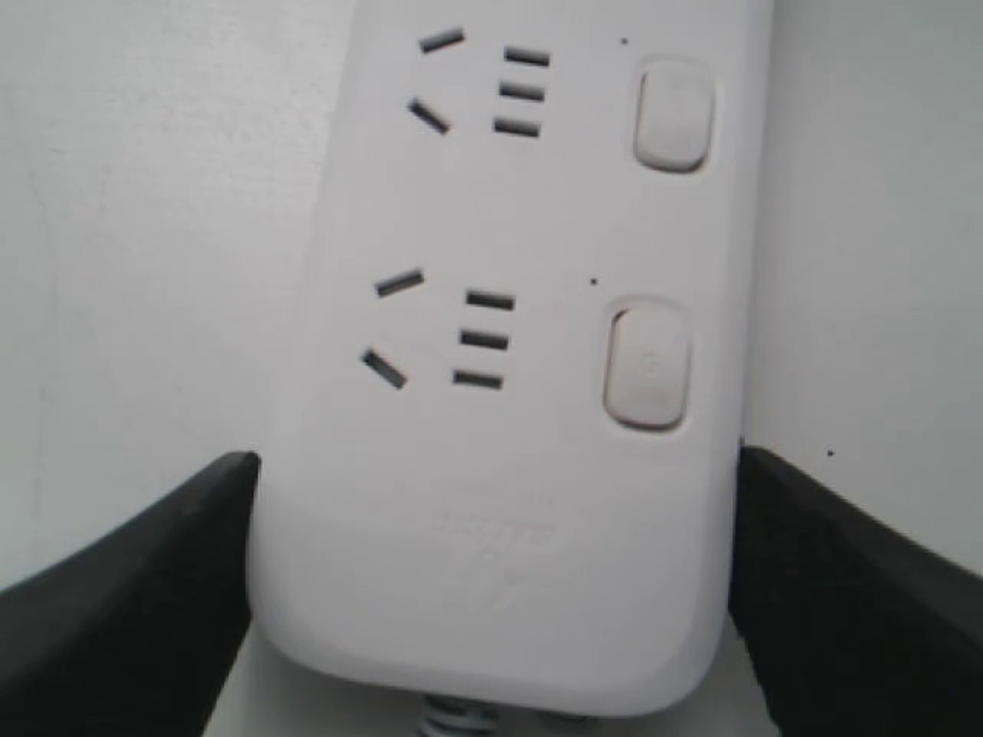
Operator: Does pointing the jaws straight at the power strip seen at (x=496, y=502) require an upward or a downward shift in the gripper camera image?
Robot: Move up in the image.
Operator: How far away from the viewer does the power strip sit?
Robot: 3.9 inches from the camera.
